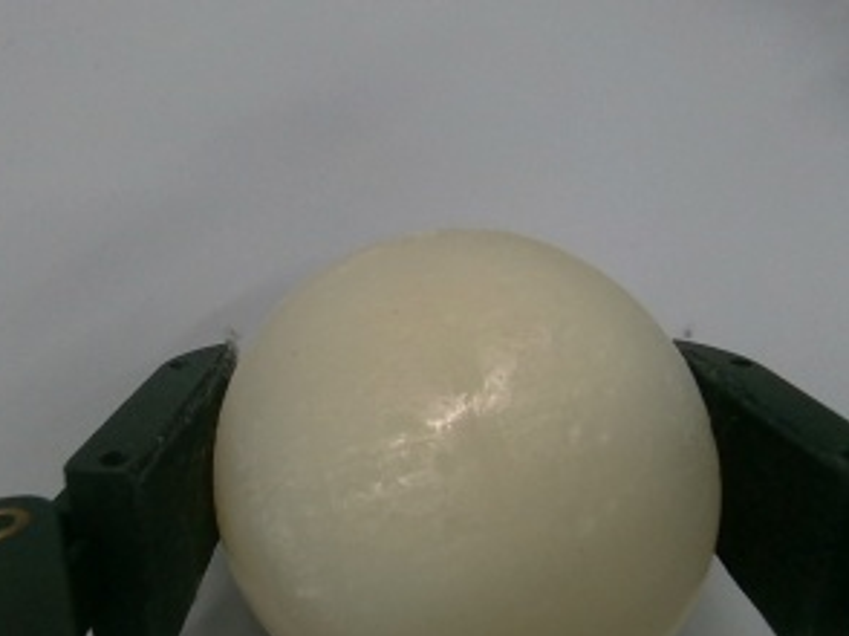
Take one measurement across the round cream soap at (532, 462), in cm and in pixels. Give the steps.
Physical size ≈ 6.0 cm
Edges: (218, 462), (714, 462)
Apparent size = 714 - 218 = 496 px
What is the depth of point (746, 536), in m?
0.079
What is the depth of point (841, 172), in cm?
14.6
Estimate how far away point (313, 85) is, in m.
0.150
